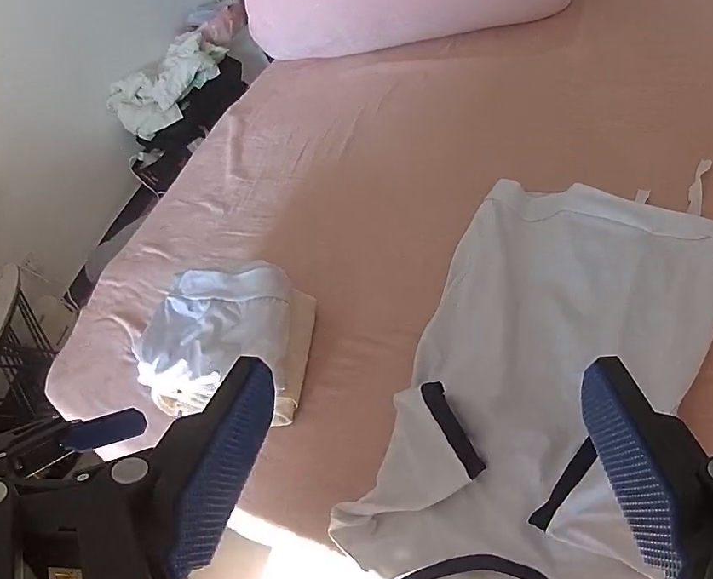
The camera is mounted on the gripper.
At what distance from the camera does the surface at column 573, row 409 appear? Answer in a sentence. From where the picture was taken, the surface at column 573, row 409 is about 44.8 cm away.
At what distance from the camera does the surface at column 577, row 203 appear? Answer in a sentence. From where the picture was taken, the surface at column 577, row 203 is about 56.0 cm away.
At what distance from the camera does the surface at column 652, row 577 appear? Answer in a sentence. From where the picture was taken, the surface at column 652, row 577 is about 31.4 cm away.
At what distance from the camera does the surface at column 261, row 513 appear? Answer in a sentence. From where the picture was taken, the surface at column 261, row 513 is about 56.5 cm away.
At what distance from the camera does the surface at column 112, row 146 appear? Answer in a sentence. From where the picture was taken, the surface at column 112, row 146 is about 224.4 cm away.
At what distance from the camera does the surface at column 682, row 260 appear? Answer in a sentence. From where the picture was taken, the surface at column 682, row 260 is about 47.3 cm away.
